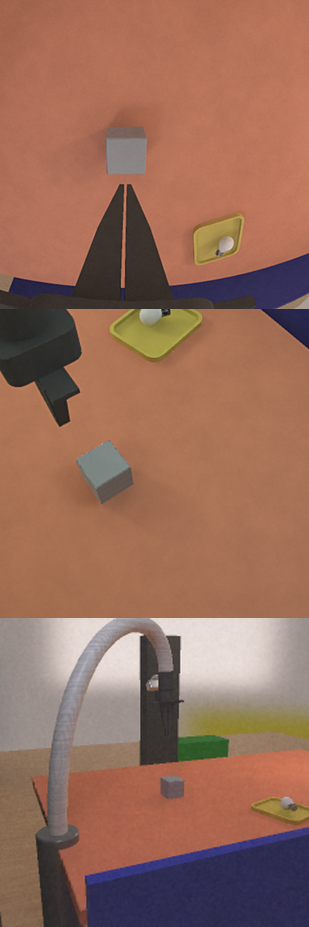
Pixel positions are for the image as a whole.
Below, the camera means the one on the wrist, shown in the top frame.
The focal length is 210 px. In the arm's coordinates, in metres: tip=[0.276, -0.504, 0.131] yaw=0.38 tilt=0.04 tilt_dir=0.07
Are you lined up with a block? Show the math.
Block: at (125, 150)
Where the gripper would land: (122, 124)
Error right in the image ≈ 0.004 m
Error up in the image ≈ -0.020 m
Image right, in the arm's axes = (cos(yaw), sin(yaw)) = (cos(0.38), sin(0.38)) = (0.929, 0.371)
Image up, in the arm's axes = (-sin(yaw), cos(yaw)) = (-0.371, 0.929)
Move = error right × image right + error up × image up = 0.004 × (0.929, 0.371) + (-0.020) × (-0.371, 0.929) = (0.011, -0.017) m
Goal = tip + move = (0.276, -0.504) + (0.011, -0.017) = (0.287, -0.521) m
Length of the move = √(0.011² + (-0.017)²) = 0.02025 m
Lined up (within 0.02 m)? 0.02025 ≥ 0.02, so no
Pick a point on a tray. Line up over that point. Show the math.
Tray: at (212, 236)
Where the gripper would land: (122, 124)
Error right in the image ≈ 0.201 m
Error up in the image ≈ -0.236 m
Image right, in the arm's axes = (cos(yaw), sin(yaw)) = (cos(0.38), sin(0.38)) = (0.929, 0.371)
Image up, in the arm's axes = (-sin(yaw), cos(yaw)) = (-0.371, 0.929)
Move = error right × image right + error up × image up = 0.201 × (0.929, 0.371) + (-0.236) × (-0.371, 0.929) = (0.274, -0.145) m
Goal = tip + move = (0.276, -0.504) + (0.274, -0.145) = (0.550, -0.649) m
Length of the move = √(0.274² + (-0.145)²) = 0.310 m
Already lined up (within 0.02 m)? 0.310 ≥ 0.02, so no
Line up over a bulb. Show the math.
Bulb: at (224, 245)
Where the gripper would land: (122, 124)
Error right in the image ≈ 0.222 m
Error up in the image ≈ -0.243 m
Image right, in the arm's axes = (cos(yaw), sin(yaw)) = (cos(0.38), sin(0.38)) = (0.929, 0.371)
Image up, in the arm's axes = (-sin(yaw), cos(yaw)) = (-0.371, 0.929)
Move = error right × image right + error up × image up = 0.222 × (0.929, 0.371) + (-0.243) × (-0.371, 0.929) = (0.296, -0.143) m
Goal = tip + move = (0.276, -0.504) + (0.296, -0.143) = (0.572, -0.647) m
Length of the move = √(0.296² + (-0.143)²) = 0.329 m
Already lined up (within 0.02 m)? 0.329 ≥ 0.02, so no
